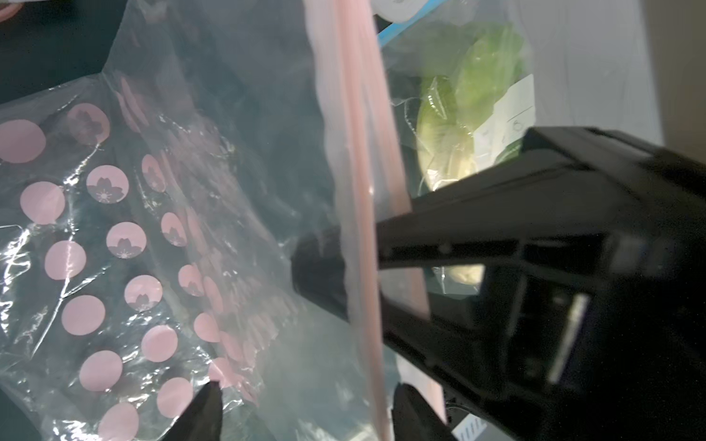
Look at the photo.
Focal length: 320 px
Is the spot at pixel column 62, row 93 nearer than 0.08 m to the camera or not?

no

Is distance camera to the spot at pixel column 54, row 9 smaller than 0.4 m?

yes

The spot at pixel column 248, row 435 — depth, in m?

Estimated at 0.284 m.

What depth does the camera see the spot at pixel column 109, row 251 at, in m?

I'd say 0.213 m.

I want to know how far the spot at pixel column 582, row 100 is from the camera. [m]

Approximately 0.578 m.

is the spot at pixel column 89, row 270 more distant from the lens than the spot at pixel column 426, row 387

yes

